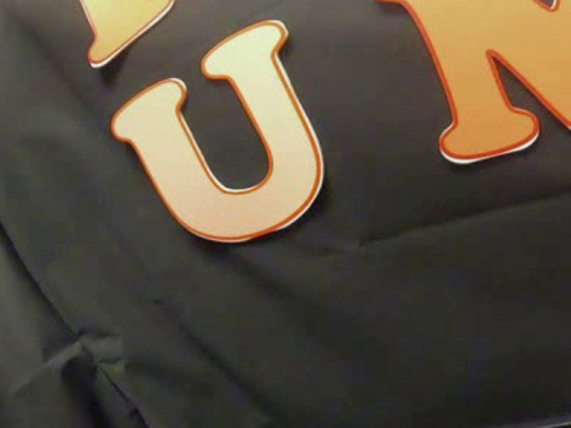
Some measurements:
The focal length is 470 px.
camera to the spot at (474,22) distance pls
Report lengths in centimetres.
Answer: About 48.3 centimetres from the camera.
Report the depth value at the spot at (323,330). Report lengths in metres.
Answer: 0.694 metres, roughly.
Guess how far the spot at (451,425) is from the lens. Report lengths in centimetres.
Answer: Maybe 65.7 centimetres.
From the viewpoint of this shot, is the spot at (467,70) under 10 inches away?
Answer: no
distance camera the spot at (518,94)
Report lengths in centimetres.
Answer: Maybe 49.0 centimetres.
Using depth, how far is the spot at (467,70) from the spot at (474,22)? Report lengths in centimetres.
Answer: 7.4 centimetres or so.
